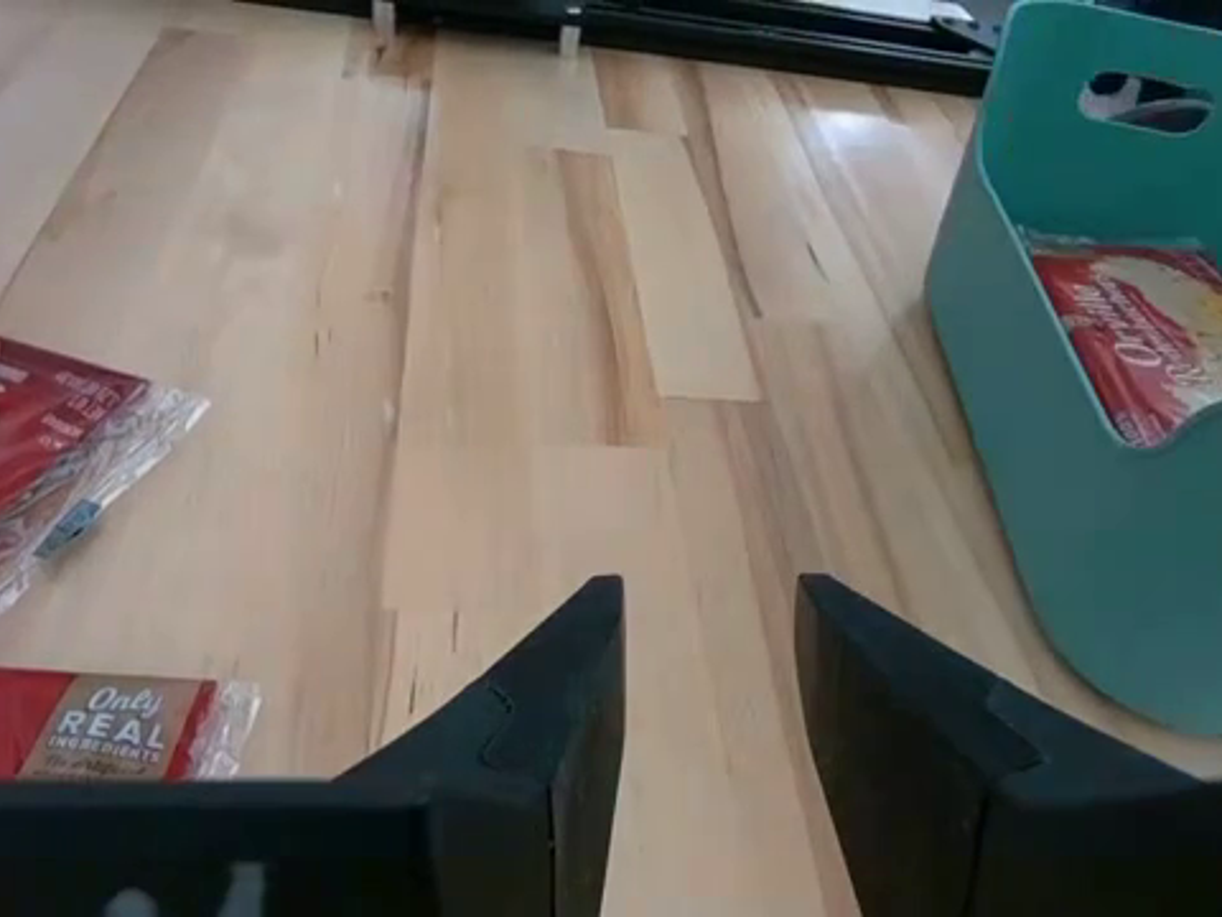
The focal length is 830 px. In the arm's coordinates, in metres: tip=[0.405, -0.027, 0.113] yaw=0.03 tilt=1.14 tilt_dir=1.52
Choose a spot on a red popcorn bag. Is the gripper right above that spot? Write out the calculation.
Red popcorn bag: pixel (1177, 337)
Going straight down, the gripper lands at: (598, 893)
Gap right in the image ≈ 0.205 m
Gap up in the image ≈ 0.187 m
Image right, in the arm's axes = (cos(yaw), sin(yaw)) = (cos(0.03), sin(0.03)) = (1.000, 0.030)
Image up, in the arm's axes = (-sin(yaw), cos(yaw)) = (-0.030, 1.000)
Move = gap right × image right + gap up × image up = 0.205 × (1.000, 0.030) + 0.187 × (-0.030, 1.000) = (0.199, 0.193) m
Target = tip + move = (0.405, -0.027) + (0.199, 0.193) = (0.604, 0.166) m
Distance to move = √(0.199² + 0.193²) = 0.277 m
Lined up (within 0.02 m)? 0.277 ≥ 0.02, so no
